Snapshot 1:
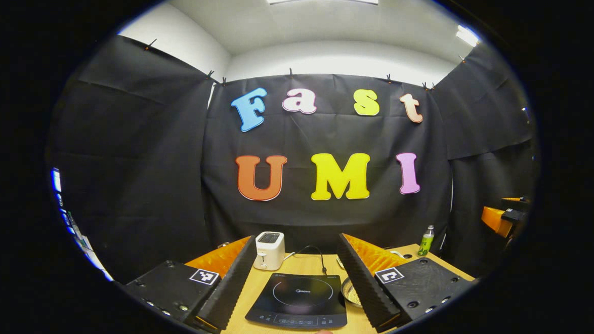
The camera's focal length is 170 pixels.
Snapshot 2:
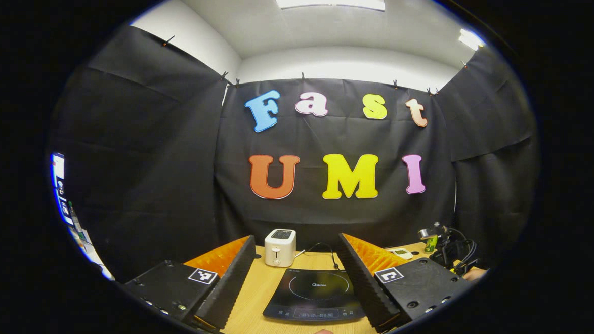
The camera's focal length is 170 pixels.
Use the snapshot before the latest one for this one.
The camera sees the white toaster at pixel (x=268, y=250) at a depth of 0.562 m.
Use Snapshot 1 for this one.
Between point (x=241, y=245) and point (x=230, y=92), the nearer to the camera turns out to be point (x=241, y=245).
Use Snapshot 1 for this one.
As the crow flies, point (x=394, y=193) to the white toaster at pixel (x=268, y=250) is 0.774 m.
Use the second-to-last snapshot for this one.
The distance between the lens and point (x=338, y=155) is 0.929 m.
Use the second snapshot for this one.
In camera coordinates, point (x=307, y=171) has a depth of 0.967 m.
